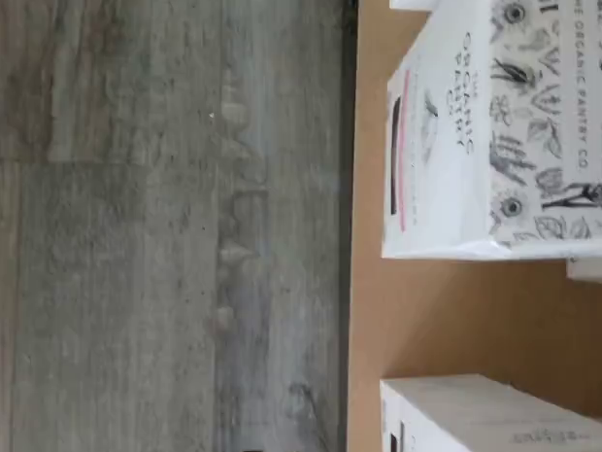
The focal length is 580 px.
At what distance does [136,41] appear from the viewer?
0.456 metres

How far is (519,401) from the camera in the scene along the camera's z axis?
0.926 feet

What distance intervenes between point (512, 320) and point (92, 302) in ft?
0.975

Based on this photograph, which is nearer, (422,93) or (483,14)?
(483,14)

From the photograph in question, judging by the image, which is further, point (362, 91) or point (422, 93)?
point (362, 91)

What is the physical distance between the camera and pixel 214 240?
1.469ft

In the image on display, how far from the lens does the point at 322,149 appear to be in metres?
0.462

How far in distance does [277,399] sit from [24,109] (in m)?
0.287

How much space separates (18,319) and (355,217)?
10.01 inches

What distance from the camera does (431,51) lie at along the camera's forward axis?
0.285 meters

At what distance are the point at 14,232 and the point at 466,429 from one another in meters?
0.348

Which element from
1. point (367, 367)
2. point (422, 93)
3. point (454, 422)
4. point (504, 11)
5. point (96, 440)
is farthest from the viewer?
point (96, 440)

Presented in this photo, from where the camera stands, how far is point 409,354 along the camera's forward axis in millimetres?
382

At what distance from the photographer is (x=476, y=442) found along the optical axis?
21.8cm

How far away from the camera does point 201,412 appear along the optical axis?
435 mm

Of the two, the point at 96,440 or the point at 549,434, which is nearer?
the point at 549,434

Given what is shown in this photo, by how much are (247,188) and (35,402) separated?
8.58 inches

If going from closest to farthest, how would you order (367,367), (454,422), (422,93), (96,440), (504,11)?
1. (504,11)
2. (454,422)
3. (422,93)
4. (367,367)
5. (96,440)

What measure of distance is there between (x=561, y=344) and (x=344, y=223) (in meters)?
0.176

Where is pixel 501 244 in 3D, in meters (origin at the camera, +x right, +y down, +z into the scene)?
(0.071, 0.007, 0.207)

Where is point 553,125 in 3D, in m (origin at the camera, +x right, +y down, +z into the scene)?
(0.089, -0.035, 0.207)

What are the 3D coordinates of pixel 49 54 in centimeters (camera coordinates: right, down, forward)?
(-18.9, -12.8, 44.9)

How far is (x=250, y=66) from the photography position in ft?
1.517
